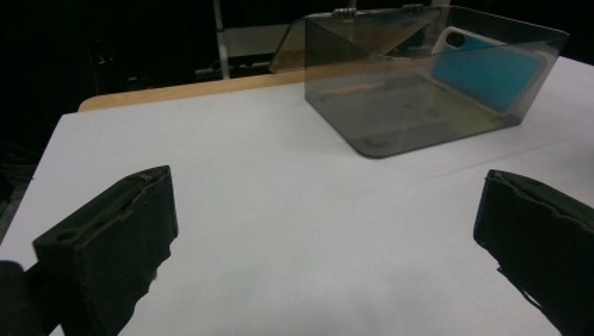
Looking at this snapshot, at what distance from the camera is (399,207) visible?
244mm

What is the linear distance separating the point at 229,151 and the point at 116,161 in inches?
4.15

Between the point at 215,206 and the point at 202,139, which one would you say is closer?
the point at 215,206

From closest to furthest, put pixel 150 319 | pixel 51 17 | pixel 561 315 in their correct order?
1. pixel 561 315
2. pixel 150 319
3. pixel 51 17

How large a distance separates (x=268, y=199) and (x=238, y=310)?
0.093 m

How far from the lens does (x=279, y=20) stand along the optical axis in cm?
170.5

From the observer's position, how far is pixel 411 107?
0.889 feet

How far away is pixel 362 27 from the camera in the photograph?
38.9 centimetres

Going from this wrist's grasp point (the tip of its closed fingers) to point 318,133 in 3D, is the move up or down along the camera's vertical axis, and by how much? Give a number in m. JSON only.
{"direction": "up", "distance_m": 0.045}

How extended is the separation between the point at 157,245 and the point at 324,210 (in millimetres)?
173

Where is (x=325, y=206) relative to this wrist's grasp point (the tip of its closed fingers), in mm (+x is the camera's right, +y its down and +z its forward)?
(13, 23, 132)

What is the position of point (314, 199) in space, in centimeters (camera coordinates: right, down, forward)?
(1.4, 2.6, 25.1)

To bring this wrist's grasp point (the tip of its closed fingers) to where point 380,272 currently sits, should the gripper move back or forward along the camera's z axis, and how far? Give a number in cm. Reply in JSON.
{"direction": "forward", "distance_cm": 8.5}

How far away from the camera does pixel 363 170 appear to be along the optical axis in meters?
0.283

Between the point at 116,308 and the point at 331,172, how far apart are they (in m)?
0.227

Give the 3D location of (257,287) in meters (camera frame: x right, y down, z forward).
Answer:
(-0.025, 0.074, 0.188)

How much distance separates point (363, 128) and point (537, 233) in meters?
0.220

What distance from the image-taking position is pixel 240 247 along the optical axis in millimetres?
213

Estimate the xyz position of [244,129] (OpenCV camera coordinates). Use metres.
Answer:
(-0.058, -0.043, 0.337)

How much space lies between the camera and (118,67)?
168.0cm

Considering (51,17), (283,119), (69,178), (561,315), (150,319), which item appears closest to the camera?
(561,315)

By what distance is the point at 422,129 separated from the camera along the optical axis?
0.961 feet

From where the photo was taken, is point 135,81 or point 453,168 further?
point 135,81

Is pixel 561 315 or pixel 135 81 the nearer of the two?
pixel 561 315

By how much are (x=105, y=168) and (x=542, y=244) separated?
1.030ft

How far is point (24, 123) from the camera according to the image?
113.4 centimetres

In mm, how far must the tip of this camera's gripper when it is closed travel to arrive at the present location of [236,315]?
108
